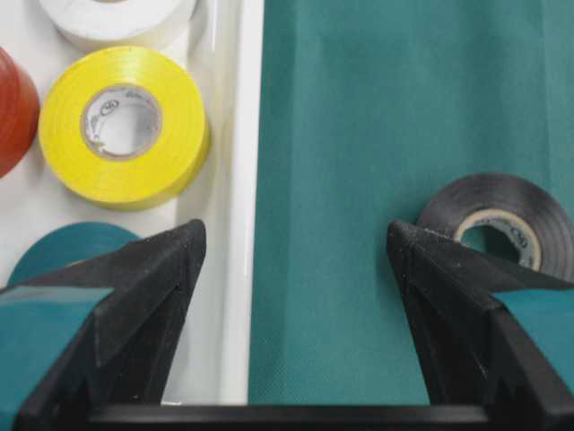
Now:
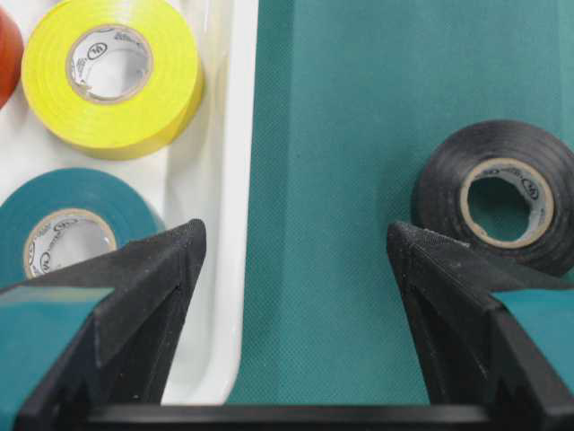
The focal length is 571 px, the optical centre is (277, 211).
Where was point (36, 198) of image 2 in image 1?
[53, 251]
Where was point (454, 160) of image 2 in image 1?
[447, 210]
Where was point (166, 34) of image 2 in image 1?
[175, 93]
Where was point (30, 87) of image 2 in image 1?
[46, 144]
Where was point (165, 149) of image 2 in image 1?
[174, 200]
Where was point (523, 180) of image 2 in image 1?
[512, 229]
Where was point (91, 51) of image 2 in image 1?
[103, 108]
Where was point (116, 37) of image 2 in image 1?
[127, 95]
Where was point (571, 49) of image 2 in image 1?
[557, 102]
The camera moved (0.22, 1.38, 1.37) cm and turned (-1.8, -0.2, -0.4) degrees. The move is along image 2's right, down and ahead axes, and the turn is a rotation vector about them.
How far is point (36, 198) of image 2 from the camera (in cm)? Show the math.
Match in image 1: (53, 251)
Lens distortion: small
Without the rotation = (53, 251) rotated by (1.8, 0.2, 0.4) degrees = (55, 231)
Parallax in y = 231 − 198 = 33 px
Pixels from centre = 231 − 211 = 20 px
Depth = (focal length × move down − pixels from centre × move ahead) / parallax = (571 × 1.38 − 20 × 1.37) / 33 = (787.98 − 27.4) / 33 = 760.58 / 33 = 23.0 cm
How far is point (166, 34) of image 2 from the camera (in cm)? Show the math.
Match in image 1: (175, 93)
Lens distortion: small
Without the rotation = (175, 93) rotated by (1.8, 0.2, 0.4) degrees = (177, 74)
Parallax in y = 74 − 34 = 40 px
Pixels from centre = 74 − 211 = -137 px
Depth = (focal length × move down − pixels from centre × move ahead) / parallax = (571 × 1.38 − (-137) × 1.37) / 40 = (787.98 − (-187.69)) / 40 = 975.67 / 40 = 24.4 cm
